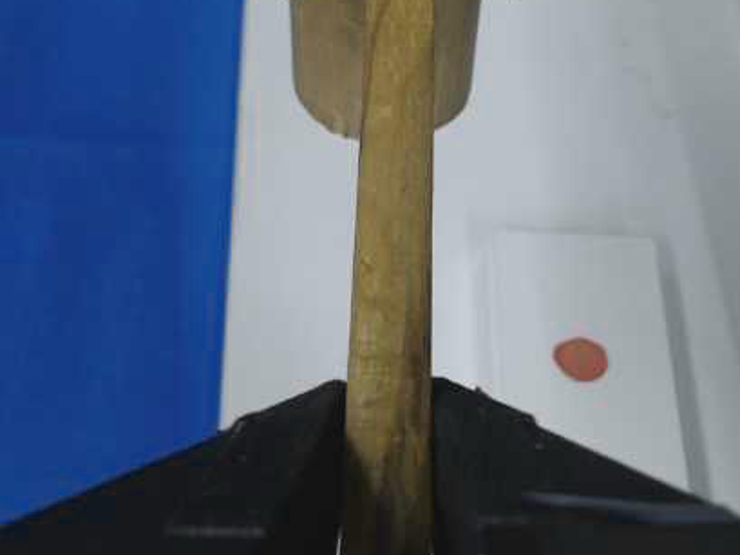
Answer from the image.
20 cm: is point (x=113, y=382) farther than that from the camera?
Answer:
yes
